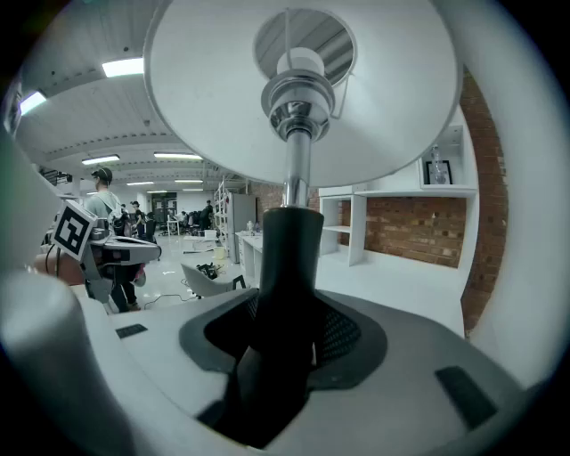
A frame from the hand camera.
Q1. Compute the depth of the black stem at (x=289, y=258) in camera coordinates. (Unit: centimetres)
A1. Roughly 8.1 centimeters.

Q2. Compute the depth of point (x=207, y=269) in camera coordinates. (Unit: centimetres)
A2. Roughly 206.8 centimeters.

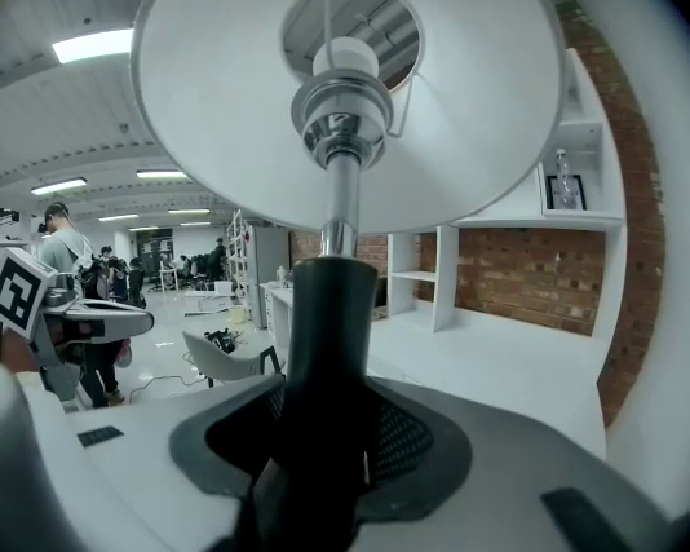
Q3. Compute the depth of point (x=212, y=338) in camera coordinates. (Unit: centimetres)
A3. Roughly 190.7 centimeters.

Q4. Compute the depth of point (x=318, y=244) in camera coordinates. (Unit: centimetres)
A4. Roughly 222.6 centimeters.

